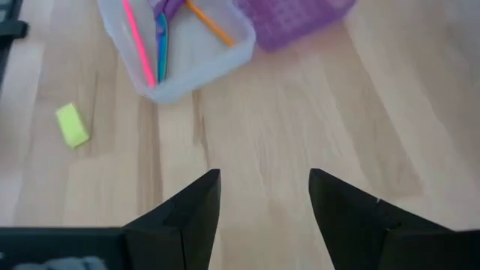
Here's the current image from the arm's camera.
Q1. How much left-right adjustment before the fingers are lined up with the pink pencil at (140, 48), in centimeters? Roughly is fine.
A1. Looks like 13 cm to the left.

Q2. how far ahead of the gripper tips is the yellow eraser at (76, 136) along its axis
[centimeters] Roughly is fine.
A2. 13 cm more.

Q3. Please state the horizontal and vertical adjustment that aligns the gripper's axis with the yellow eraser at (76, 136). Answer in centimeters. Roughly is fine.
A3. Shift 18 cm to the left and 3 cm down.

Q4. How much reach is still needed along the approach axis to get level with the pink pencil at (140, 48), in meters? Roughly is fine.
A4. The pink pencil at (140, 48): 0.21 m.

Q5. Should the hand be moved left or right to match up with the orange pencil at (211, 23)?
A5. From what I can see, left.

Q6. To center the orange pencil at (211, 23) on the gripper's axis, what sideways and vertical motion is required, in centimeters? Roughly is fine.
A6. To line the gripper up with the orange pencil at (211, 23) in its own frame, it should move 5 cm to the left and 8 cm up.

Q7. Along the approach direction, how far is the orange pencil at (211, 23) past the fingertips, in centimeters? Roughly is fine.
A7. 22 cm from the fingertips.

